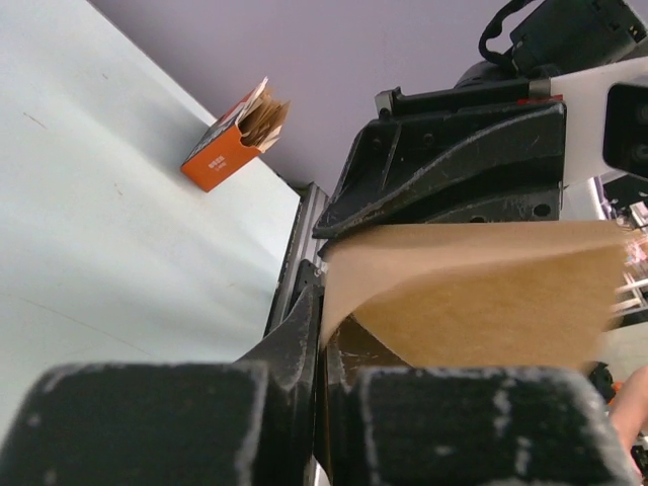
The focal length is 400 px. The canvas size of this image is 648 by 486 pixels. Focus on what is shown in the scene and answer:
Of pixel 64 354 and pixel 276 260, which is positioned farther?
pixel 276 260

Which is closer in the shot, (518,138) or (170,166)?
(518,138)

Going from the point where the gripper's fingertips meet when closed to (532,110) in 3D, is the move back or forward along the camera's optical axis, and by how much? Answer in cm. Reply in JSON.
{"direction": "forward", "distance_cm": 3.0}

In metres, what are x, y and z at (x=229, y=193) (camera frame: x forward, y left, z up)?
(0.660, 0.164, 0.087)

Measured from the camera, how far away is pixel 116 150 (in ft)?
1.72

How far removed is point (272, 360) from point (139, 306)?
1.443 ft

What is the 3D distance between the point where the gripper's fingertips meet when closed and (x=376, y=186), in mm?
67

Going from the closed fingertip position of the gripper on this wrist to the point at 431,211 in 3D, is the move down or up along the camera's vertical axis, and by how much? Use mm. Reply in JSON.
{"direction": "up", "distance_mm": 35}

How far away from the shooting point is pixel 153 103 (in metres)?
0.61

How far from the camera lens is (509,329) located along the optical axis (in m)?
0.12

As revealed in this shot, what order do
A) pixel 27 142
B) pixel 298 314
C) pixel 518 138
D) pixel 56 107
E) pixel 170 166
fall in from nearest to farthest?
pixel 298 314 → pixel 518 138 → pixel 27 142 → pixel 56 107 → pixel 170 166

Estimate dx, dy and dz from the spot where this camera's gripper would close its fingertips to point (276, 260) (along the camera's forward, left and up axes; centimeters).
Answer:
(53.7, 8.6, -0.8)

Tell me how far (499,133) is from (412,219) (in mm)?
55

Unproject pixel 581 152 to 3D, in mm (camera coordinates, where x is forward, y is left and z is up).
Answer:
(199, -129, 47)

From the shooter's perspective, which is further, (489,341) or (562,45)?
(562,45)

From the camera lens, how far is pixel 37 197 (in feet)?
1.39

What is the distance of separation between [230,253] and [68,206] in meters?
0.23

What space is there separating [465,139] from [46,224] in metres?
0.44

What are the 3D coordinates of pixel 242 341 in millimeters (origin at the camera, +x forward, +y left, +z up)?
(559, 120, -135)

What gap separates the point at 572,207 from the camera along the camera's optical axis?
388 mm

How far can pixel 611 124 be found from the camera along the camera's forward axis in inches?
7.42

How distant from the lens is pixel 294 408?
46 millimetres

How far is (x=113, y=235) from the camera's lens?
1.556 feet

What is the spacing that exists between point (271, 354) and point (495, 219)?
15.7 centimetres

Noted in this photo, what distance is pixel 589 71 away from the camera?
7.26 inches

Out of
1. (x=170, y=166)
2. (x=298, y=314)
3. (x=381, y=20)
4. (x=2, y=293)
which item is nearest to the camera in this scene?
(x=298, y=314)

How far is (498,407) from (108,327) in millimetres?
475
